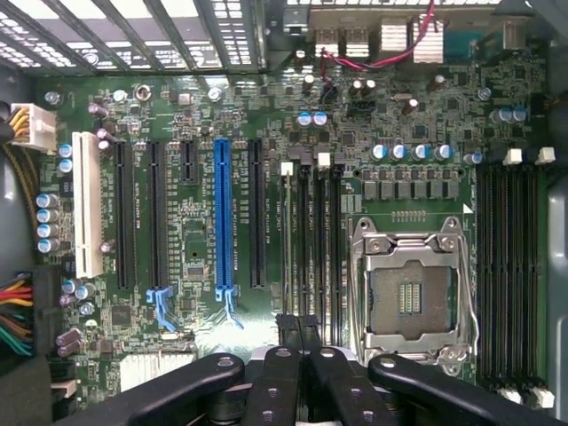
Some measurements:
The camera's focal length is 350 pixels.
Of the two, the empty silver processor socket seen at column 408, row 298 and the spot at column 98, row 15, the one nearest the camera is the spot at column 98, row 15.
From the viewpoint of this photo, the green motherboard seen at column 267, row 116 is 0.219 m away.
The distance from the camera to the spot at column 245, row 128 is 0.219 m.
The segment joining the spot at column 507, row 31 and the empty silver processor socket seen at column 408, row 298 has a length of 0.167 m.
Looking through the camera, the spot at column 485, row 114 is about 0.222 m away.
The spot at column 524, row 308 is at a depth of 0.224 m.
